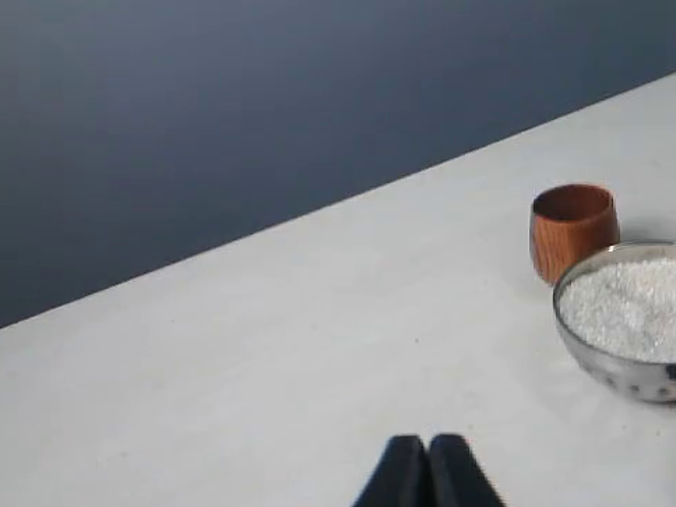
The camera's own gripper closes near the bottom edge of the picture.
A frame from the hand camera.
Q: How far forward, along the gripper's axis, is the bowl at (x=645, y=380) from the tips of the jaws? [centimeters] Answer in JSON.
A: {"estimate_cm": 29.6}
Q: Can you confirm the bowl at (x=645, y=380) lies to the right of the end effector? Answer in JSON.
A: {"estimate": true}
